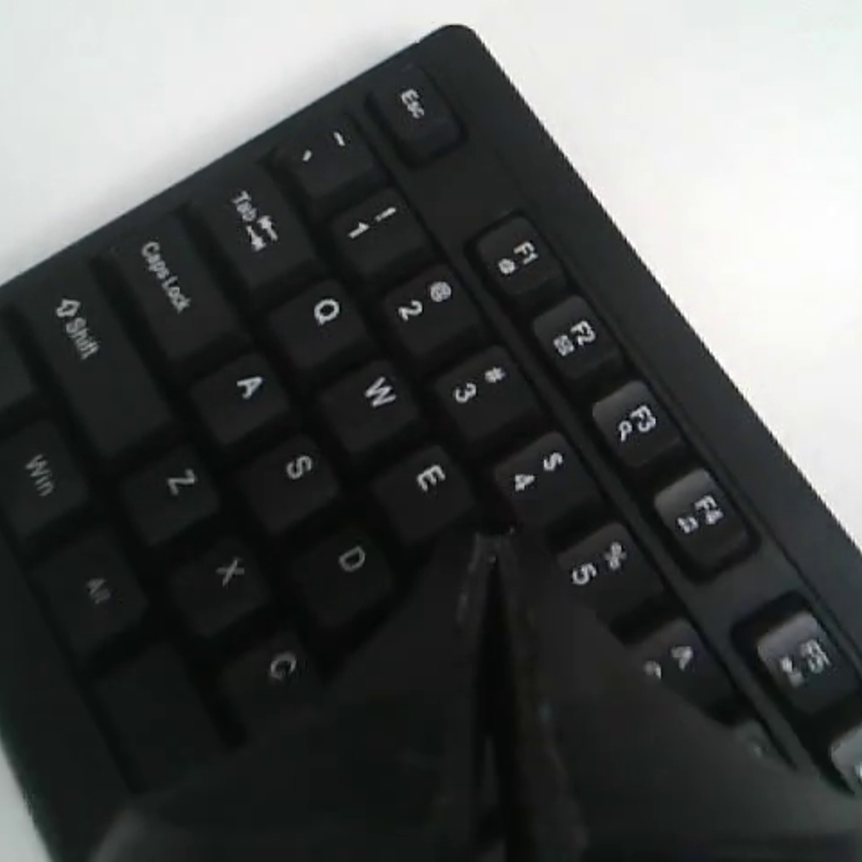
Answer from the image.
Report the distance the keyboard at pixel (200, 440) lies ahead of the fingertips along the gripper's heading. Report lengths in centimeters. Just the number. 5
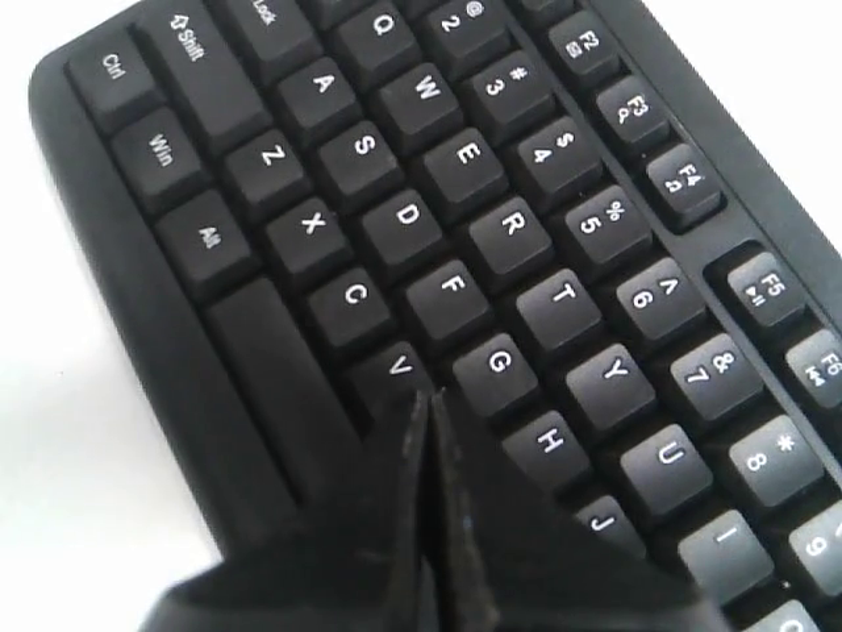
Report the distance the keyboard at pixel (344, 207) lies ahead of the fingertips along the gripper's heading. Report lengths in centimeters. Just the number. 4
